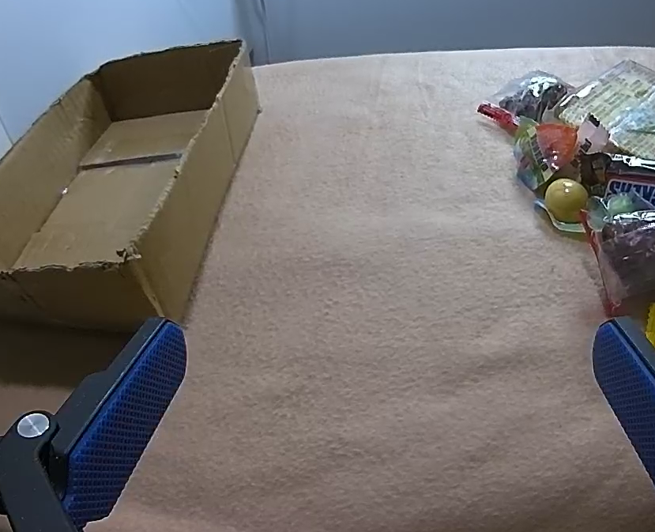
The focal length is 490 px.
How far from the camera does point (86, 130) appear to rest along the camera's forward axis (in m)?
0.40

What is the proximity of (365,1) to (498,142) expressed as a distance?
589 mm

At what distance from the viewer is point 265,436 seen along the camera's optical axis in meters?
0.20

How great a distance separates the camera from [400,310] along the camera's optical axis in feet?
0.79

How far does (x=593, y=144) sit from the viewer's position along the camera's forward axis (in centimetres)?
25.0

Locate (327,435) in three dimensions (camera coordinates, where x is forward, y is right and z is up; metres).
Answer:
(0.200, -0.001, -0.073)

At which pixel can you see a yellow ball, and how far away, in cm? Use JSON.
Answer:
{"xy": [566, 198], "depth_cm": 25.0}

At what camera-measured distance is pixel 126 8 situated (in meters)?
0.46

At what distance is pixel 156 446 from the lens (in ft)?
0.68

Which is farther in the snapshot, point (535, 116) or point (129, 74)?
point (129, 74)

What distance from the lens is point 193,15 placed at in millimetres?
615

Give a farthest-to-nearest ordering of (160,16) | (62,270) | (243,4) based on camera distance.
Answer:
(243,4) > (160,16) > (62,270)

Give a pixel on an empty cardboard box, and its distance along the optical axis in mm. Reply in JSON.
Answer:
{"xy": [114, 175], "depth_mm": 368}

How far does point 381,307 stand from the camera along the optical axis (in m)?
0.24

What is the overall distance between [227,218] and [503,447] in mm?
215

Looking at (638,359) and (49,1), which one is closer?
(638,359)

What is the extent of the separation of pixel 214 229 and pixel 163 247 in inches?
2.91

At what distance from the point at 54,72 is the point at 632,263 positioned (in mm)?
453

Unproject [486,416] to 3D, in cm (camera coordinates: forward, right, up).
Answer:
(19.1, 6.4, -6.6)
